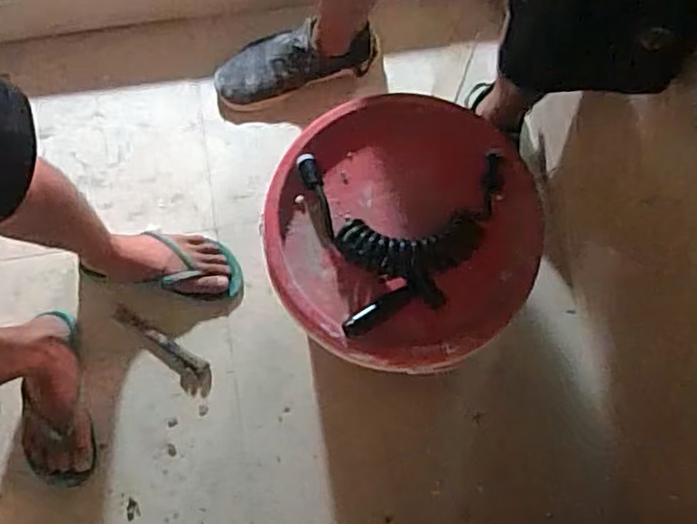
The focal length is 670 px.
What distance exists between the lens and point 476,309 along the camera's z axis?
70.3 centimetres

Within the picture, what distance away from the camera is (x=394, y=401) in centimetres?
105.9

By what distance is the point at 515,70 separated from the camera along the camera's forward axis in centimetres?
76.6

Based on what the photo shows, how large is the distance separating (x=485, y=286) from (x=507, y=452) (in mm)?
406

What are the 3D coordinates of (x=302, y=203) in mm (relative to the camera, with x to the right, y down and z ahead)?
(-50, -64, 739)

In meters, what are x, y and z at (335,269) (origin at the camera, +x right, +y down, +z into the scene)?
(-0.014, 0.008, 0.729)

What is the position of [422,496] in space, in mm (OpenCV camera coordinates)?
(110, 349, 998)

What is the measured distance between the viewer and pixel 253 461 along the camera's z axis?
3.296 ft

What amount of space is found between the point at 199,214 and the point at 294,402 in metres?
0.34

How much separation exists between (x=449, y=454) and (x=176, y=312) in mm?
478

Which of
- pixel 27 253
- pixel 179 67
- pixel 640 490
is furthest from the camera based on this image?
pixel 179 67

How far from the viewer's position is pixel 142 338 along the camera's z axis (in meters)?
1.05

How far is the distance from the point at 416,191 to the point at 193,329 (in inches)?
18.75

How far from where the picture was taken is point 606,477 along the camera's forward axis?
3.211ft

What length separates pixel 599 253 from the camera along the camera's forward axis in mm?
1056

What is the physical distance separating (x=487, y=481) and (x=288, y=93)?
69.9 centimetres

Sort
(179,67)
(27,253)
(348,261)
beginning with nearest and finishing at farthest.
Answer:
(348,261), (27,253), (179,67)

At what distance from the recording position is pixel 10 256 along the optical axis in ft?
3.48

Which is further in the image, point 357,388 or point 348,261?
point 357,388

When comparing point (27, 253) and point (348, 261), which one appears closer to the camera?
point (348, 261)

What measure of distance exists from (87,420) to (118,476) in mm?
96

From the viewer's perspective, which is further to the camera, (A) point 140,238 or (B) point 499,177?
(A) point 140,238

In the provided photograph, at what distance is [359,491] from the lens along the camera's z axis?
1001 mm
